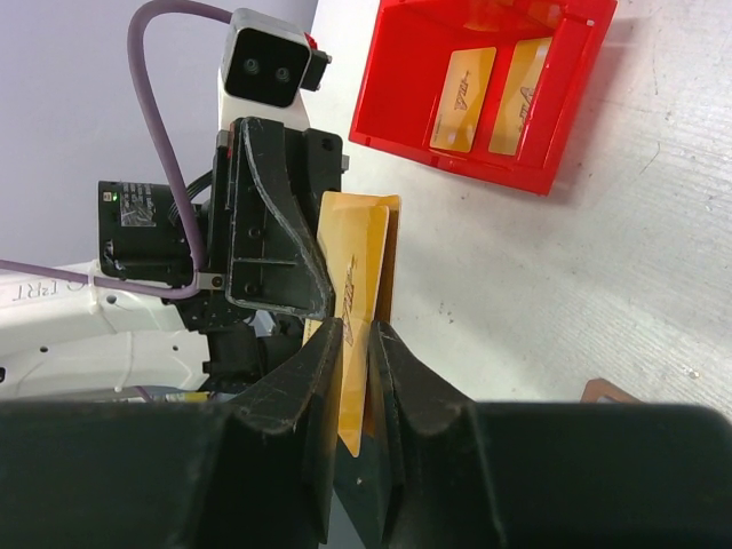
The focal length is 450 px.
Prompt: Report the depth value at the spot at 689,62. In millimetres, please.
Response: 250 mm

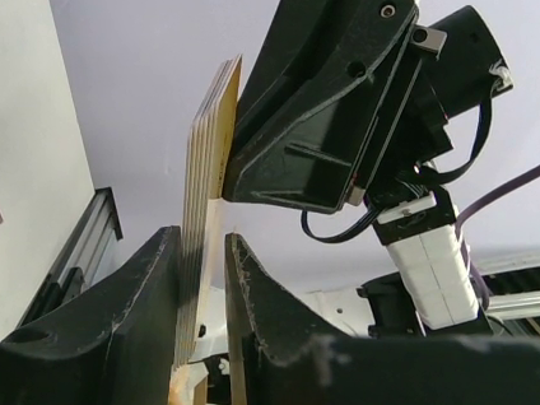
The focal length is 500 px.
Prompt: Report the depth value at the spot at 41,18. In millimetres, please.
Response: 576 mm

